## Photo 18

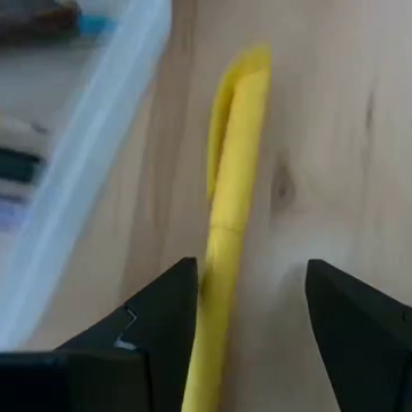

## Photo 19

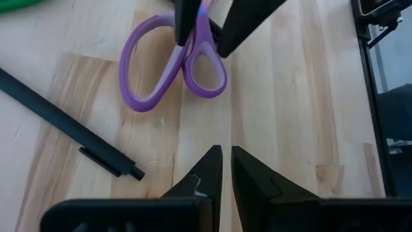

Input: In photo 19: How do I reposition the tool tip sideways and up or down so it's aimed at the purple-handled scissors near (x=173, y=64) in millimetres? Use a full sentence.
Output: The planar move that aligns the end effector with the purple-handled scissors near (x=173, y=64) is 34mm left and 41mm up.
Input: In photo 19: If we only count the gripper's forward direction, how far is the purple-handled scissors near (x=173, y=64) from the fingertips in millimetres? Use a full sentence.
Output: The along-axis distance from the fingertips to the purple-handled scissors near (x=173, y=64) works out to 52mm.
